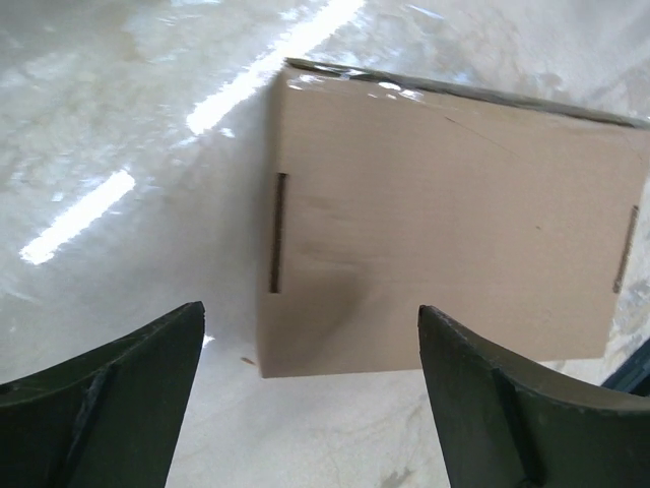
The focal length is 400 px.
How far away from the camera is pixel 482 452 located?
88 millimetres

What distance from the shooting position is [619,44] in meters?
0.23

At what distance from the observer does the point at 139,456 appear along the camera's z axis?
0.320ft

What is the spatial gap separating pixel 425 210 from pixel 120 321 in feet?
0.49

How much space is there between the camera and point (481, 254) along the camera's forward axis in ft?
0.63

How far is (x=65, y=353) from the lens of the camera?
0.18 metres

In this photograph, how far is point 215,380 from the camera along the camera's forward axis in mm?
200

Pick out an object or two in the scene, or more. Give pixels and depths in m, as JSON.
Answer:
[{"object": "box", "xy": [446, 225], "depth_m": 0.182}]

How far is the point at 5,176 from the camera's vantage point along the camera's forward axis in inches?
6.23

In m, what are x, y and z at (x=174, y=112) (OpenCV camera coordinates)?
(-0.068, -0.059, 0.171)

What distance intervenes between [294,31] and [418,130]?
7.3 centimetres

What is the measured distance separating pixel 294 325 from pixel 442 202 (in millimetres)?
86

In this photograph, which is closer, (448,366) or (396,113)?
(448,366)

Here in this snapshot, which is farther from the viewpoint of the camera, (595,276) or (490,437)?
(595,276)

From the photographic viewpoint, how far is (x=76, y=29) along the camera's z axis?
0.15 meters

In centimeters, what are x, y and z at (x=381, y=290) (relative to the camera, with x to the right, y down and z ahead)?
(2.3, 1.9, 18.0)

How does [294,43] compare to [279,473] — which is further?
[279,473]

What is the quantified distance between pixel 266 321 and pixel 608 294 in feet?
0.63
